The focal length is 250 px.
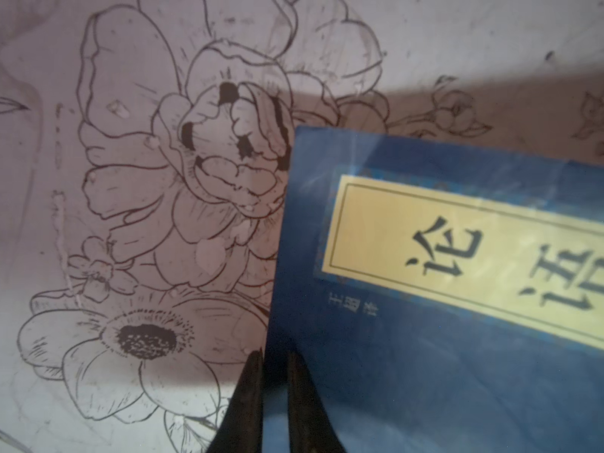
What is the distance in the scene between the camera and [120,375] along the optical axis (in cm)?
9.7

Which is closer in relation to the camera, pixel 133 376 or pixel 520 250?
pixel 520 250

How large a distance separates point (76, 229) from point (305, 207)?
0.272 ft

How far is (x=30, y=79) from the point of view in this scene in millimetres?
73

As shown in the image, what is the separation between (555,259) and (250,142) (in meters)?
0.092

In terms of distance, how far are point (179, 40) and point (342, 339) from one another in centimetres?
11.1

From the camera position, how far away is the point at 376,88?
0.088 m

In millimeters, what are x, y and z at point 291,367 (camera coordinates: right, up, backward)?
(-4, -42, -83)

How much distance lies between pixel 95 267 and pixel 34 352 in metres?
0.044

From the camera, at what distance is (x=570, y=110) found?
0.098 meters

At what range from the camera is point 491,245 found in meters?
0.078

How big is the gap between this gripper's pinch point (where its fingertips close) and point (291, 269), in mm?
36

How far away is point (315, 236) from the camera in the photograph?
0.287ft

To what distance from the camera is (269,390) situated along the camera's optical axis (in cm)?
10.1

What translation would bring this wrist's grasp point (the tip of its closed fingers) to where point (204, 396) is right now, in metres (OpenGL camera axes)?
(-0.030, -0.017, -0.009)

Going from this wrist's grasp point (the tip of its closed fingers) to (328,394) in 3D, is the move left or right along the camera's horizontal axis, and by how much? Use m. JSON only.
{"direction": "right", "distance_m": 0.021}

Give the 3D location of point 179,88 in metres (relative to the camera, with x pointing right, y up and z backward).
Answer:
(-0.041, 0.043, -0.080)

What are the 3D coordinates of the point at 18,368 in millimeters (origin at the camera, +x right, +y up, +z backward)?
(-114, -54, -91)

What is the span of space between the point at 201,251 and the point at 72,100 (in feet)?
0.209

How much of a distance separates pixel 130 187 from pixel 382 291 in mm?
94

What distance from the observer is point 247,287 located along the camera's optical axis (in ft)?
0.317

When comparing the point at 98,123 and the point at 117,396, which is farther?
the point at 117,396

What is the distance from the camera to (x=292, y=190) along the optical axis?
0.276 ft

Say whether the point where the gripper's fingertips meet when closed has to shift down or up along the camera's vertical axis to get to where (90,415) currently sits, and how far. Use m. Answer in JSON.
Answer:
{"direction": "down", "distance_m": 0.025}
